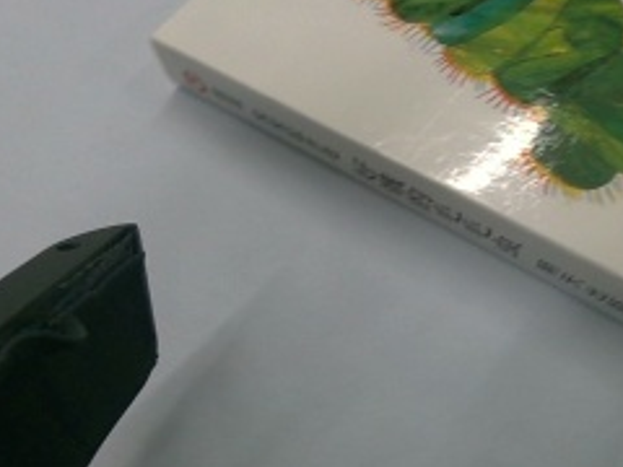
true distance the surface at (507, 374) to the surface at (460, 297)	0.02 m
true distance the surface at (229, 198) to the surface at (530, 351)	0.07 m
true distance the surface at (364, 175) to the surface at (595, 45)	0.06 m
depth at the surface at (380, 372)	0.11 m
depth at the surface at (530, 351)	0.10 m
